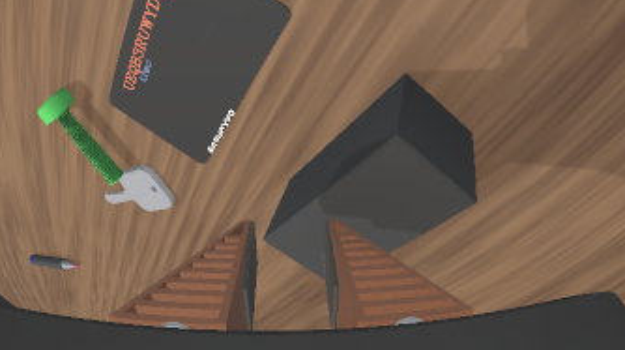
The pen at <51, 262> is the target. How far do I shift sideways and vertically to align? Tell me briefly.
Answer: 22 cm left and 16 cm down, then it's aligned.
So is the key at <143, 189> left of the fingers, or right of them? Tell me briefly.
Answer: Pretty sure it's left.
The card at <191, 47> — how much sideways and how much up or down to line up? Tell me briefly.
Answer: It needs 3 cm left and 5 cm up.
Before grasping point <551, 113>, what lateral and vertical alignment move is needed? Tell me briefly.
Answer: Slide 9 cm right and 3 cm up.
